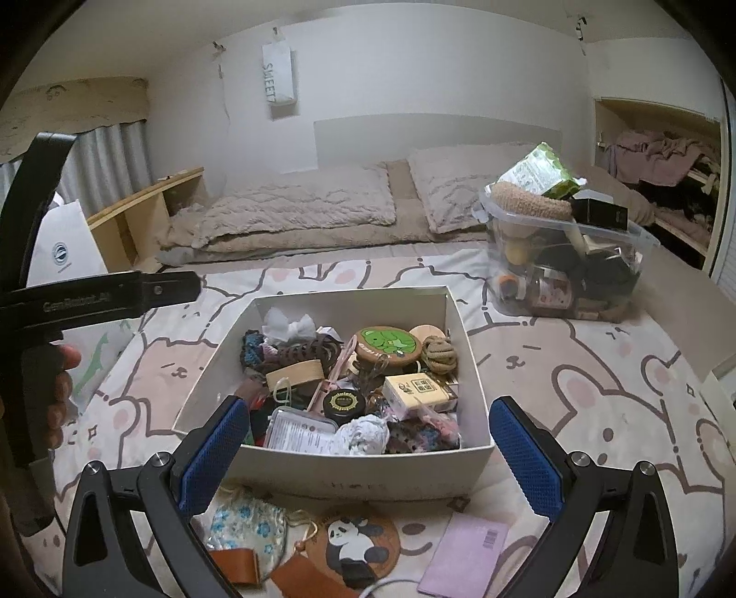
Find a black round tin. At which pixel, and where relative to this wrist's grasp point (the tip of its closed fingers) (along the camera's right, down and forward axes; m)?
(344, 405), offset (-0.031, 0.063, 0.175)

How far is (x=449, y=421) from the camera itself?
269mm

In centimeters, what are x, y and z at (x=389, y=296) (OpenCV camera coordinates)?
(2.7, -2.8, 41.4)

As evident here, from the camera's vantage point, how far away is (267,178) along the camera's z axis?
3.624 ft

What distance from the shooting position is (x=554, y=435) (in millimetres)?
288

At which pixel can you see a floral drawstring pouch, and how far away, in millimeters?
[248,522], 232 millimeters

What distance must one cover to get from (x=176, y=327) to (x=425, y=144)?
43.63 inches

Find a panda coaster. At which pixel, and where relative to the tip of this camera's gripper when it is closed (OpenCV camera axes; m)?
[351,547], offset (-0.020, 0.195, 0.085)

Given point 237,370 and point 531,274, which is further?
point 531,274

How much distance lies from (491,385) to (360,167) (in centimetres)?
92.9

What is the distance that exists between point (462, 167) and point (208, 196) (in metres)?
1.128

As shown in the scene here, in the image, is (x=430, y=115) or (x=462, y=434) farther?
(x=430, y=115)

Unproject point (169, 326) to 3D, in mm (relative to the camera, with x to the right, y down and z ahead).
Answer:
(-477, 24, 551)

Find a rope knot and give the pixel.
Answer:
(439, 354)

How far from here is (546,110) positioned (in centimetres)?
86.7

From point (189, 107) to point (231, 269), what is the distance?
0.922 meters

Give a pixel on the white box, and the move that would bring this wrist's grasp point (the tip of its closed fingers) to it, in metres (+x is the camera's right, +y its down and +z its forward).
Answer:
(338, 474), offset (-0.029, 0.100, 0.088)

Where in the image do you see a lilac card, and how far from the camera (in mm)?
(465, 552), 196 mm

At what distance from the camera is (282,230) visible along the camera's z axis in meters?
0.803

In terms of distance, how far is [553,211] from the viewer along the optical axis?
14.42 inches

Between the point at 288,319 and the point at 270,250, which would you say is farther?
the point at 270,250

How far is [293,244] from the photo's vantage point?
81.3cm

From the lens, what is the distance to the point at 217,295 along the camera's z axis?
2.132ft
